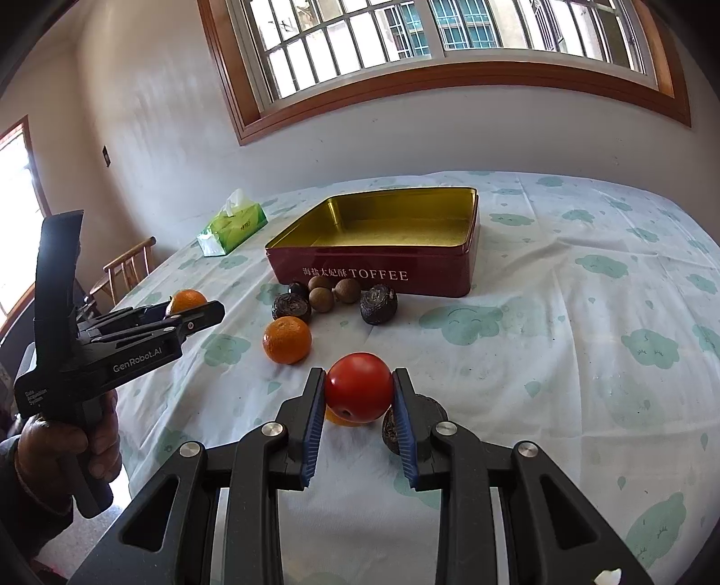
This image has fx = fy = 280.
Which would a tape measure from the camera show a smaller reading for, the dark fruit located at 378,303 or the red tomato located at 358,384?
the red tomato
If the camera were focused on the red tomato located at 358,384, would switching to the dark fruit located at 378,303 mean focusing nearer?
no
